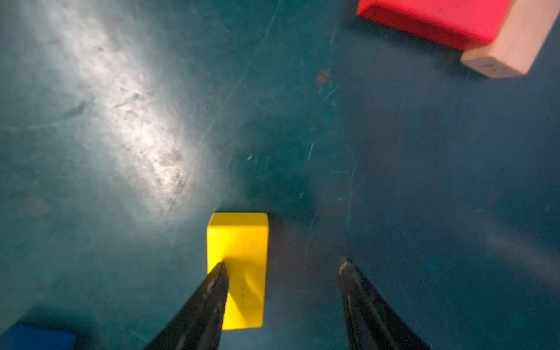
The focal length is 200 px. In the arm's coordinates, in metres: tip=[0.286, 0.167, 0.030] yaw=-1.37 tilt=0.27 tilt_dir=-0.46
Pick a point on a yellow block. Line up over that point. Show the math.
Yellow block: at (238, 242)
Spot straight below the gripper: (280, 253)
Offset right in the image ≈ -0.023 m
Offset up in the image ≈ 0.018 m
Image right, in the arm's axes = (cos(yaw), sin(yaw)) = (cos(-1.37), sin(-1.37)) = (0.199, -0.980)
Image up, in the arm's axes = (-sin(yaw), cos(yaw)) = (0.980, 0.199)
Move = offset right × image right + offset up × image up = -0.023 × (0.199, -0.980) + 0.018 × (0.980, 0.199) = (0.013, 0.026) m
Target = tip + move = (0.286, 0.167) + (0.013, 0.026) = (0.299, 0.193) m
Distance to move = √(0.013² + 0.026²) = 0.029 m
Already lined up (within 0.02 m)? 0.029 ≥ 0.02, so no
